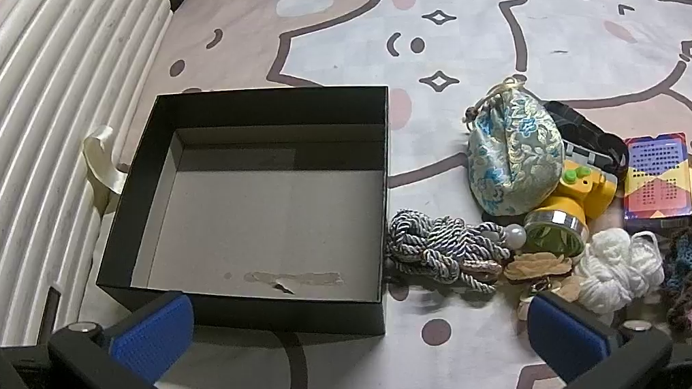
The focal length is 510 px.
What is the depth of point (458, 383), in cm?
32.6
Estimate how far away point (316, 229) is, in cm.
39.9
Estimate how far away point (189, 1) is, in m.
0.59
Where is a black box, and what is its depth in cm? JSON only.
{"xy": [253, 199], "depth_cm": 41.9}
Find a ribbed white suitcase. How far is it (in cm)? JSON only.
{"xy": [21, 90], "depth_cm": 34.8}
